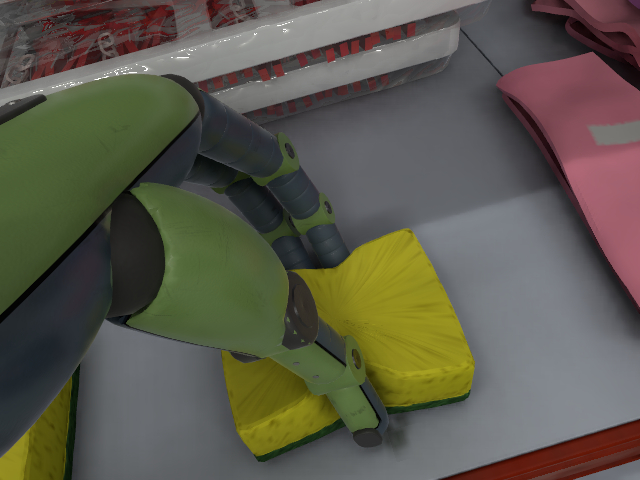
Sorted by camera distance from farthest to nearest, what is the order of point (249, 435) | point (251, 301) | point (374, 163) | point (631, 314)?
point (374, 163) > point (631, 314) > point (249, 435) > point (251, 301)

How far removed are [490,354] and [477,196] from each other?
0.09m

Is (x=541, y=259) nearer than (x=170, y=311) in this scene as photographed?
No

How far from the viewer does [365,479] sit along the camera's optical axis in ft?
0.57

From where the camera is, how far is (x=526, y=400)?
18.2 cm

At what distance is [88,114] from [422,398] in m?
0.15

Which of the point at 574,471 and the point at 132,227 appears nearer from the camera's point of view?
the point at 132,227

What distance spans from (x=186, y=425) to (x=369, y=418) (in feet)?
0.27

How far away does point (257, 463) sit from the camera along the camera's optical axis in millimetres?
182

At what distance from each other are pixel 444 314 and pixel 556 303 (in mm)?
63

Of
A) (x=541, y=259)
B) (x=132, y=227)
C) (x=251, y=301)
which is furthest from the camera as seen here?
(x=541, y=259)

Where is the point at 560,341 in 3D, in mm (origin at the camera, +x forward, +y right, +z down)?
(194, 100, 42)

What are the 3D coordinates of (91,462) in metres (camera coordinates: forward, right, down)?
(0.191, -0.093, 0.091)

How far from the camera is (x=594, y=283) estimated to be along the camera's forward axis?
0.21 m

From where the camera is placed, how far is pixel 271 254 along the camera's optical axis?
4.19 inches

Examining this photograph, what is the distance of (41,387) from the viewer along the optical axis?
0.197 feet

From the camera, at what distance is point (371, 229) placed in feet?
0.80

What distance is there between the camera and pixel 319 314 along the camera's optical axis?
0.18m

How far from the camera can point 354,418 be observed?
6.37 inches

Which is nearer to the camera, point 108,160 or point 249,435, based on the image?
point 108,160

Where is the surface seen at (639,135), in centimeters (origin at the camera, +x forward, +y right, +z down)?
(23.4, 16.0, -5.2)

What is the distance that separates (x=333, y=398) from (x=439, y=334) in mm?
45

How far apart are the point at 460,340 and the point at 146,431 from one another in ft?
0.44
